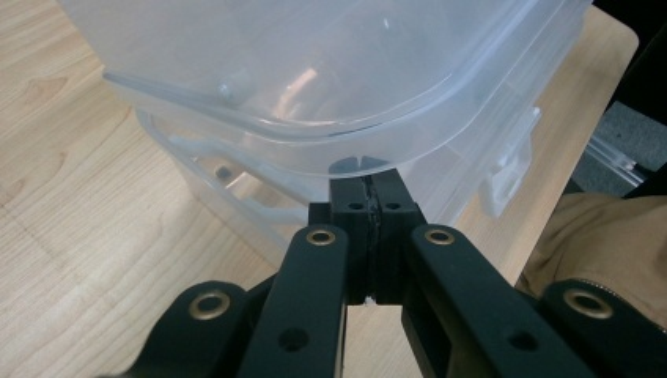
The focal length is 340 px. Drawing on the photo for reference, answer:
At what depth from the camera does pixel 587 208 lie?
369 millimetres

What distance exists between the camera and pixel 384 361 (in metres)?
0.252

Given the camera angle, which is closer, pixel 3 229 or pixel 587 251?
pixel 3 229

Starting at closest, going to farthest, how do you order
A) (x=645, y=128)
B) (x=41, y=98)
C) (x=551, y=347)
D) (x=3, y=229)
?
(x=551, y=347) < (x=3, y=229) < (x=41, y=98) < (x=645, y=128)

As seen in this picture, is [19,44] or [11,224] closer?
[11,224]

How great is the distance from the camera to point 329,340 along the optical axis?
0.051 metres

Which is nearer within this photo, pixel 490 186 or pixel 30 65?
pixel 490 186

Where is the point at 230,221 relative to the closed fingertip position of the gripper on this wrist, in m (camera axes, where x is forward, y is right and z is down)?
(0.157, -0.091, 0.018)

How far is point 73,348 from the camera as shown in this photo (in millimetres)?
225

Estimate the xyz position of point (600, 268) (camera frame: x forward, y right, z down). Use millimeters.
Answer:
(271, 213, 64)

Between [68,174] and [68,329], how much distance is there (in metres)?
0.119

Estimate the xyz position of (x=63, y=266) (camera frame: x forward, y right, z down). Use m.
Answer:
(0.243, -0.194, 0.056)

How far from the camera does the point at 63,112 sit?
0.289 m

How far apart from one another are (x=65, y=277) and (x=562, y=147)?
1.518 feet

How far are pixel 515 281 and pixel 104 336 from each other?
0.320 m

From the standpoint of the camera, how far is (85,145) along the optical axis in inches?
11.05

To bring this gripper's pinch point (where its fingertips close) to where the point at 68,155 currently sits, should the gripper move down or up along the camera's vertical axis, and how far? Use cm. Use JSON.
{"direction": "up", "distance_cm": 3.5}

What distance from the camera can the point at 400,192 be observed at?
0.098 meters

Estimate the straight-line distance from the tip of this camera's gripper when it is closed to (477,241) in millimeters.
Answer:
225

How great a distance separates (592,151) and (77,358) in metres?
1.499

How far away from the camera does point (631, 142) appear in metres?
1.266

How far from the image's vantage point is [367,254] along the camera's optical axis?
0.089 m

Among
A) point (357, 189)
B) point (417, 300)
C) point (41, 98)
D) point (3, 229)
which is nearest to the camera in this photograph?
point (417, 300)

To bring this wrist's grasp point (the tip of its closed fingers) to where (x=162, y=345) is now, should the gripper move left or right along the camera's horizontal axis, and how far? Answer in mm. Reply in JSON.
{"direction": "left", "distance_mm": 36}

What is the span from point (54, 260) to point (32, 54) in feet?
0.646

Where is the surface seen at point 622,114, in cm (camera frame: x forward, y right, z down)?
(131.2, 111.7, -29.0)

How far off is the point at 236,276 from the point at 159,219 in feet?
0.250
